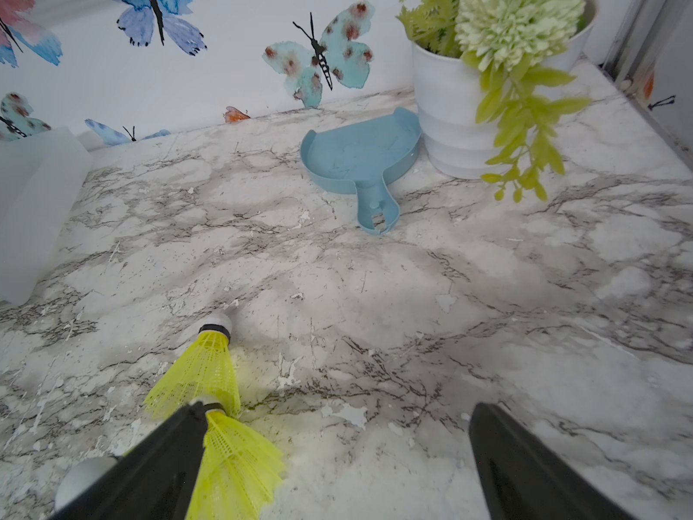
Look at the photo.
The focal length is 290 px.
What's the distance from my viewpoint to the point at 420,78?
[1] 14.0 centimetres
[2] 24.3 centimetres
2
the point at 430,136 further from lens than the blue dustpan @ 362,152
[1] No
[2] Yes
1
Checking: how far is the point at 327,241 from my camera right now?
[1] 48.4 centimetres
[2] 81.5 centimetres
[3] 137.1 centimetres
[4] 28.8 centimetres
4
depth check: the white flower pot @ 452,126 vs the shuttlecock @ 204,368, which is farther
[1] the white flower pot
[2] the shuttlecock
1
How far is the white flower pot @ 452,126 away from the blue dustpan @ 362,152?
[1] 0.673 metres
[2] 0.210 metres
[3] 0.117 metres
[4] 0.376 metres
3
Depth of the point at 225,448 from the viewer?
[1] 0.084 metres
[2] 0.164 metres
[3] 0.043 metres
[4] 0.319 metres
2
